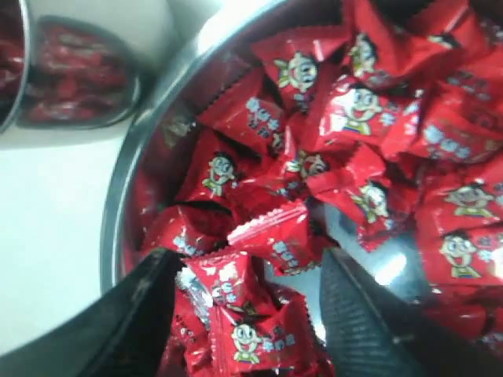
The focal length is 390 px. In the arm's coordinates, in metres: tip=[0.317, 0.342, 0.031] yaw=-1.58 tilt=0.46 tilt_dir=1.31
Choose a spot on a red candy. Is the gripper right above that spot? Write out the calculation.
Red candy: pixel (292, 54)
Where the gripper would land: (271, 250)
Error right in the picture ~ 0.003 m
Error up in the picture ~ 0.067 m
Picture right, in the arm's axes = (cos(yaw), sin(yaw)) = (cos(-1.58), sin(-1.58)) = (-0.009, -1.000)
Picture up, in the arm's axes = (-sin(yaw), cos(yaw)) = (1.000, -0.009)
Move = error right * picture right + error up * picture up = 0.003 * (-0.009, -1.000) + 0.067 * (1.000, -0.009) = (0.067, -0.004) m
Target = tip + move = (0.317, 0.342) + (0.067, -0.004) = (0.384, 0.338) m
Distance to move = sqrt(0.067**2 + (-0.004)**2) = 0.067 m
Lined up (within 0.02 m)? 0.067 >= 0.02, so no
